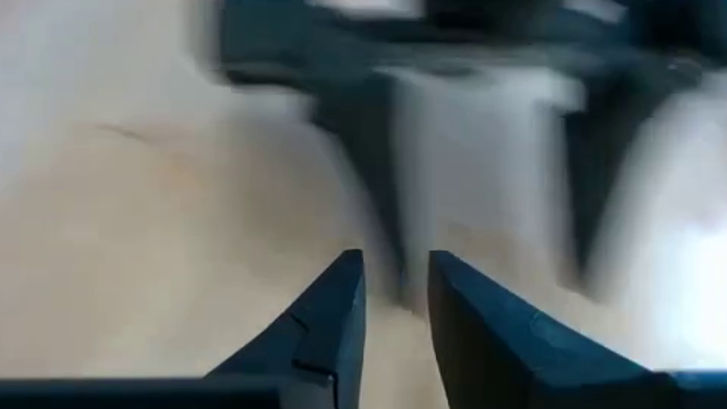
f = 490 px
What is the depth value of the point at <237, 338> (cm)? 14.6
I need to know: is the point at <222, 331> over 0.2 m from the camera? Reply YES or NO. NO
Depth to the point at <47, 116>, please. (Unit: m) 0.164
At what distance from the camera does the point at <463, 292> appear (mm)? 83
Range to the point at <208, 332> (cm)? 14.5
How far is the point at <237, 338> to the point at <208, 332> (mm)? 8
